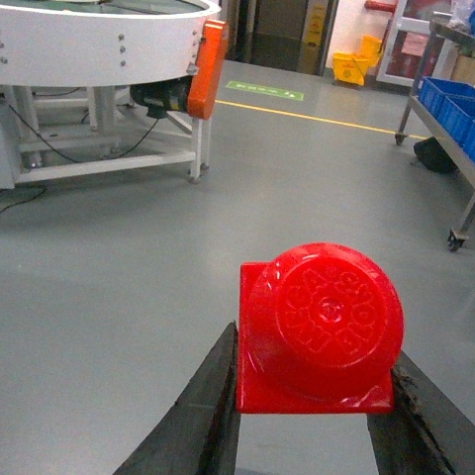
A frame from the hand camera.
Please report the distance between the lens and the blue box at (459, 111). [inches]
roughly 85.6 in
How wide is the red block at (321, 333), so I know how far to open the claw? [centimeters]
roughly 3.0 cm
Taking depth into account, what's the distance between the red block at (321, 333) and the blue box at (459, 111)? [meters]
roughly 2.478 m
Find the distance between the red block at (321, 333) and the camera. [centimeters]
roughly 6.8 cm
